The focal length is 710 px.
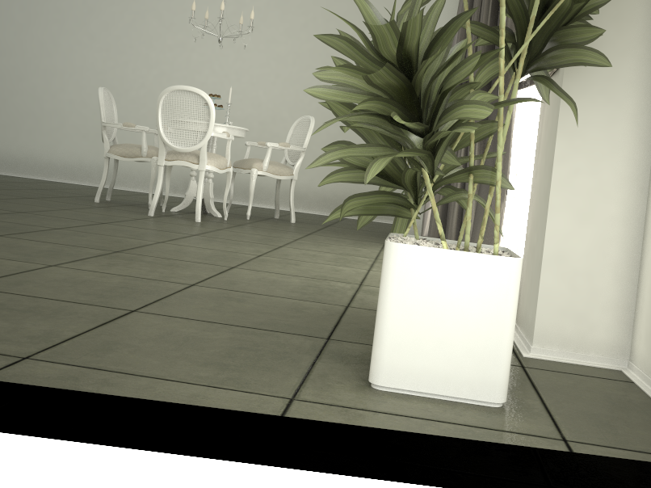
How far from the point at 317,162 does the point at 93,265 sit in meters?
1.70

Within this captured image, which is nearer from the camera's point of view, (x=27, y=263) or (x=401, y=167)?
(x=401, y=167)

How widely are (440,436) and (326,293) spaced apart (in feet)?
4.31

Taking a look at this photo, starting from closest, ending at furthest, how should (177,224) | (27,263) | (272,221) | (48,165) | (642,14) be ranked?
(642,14) < (27,263) < (177,224) < (272,221) < (48,165)

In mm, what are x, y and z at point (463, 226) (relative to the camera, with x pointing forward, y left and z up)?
(1861, -360, 45)

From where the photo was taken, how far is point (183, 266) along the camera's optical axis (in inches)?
131

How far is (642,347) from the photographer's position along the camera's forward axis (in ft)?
7.04

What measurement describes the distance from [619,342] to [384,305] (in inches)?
38.1

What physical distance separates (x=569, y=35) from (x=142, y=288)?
67.4 inches

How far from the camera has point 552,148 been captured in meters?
2.29

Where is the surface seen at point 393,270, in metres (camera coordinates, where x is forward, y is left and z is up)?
(1.71, -0.16, -0.06)

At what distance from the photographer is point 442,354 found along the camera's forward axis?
1.71m

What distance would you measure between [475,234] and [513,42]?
848mm

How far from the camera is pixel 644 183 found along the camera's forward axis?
221 cm

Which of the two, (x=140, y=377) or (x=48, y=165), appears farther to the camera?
(x=48, y=165)

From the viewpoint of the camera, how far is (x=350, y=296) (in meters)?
3.02

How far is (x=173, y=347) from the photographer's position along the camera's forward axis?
1910 mm

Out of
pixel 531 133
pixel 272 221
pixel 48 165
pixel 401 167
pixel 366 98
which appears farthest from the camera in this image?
pixel 48 165

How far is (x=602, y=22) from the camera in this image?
2.19 meters

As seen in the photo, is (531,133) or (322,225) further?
(322,225)

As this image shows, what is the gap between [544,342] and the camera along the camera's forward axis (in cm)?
229

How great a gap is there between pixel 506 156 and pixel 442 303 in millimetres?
1162

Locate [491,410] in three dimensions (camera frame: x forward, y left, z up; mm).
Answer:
(1681, -383, -382)
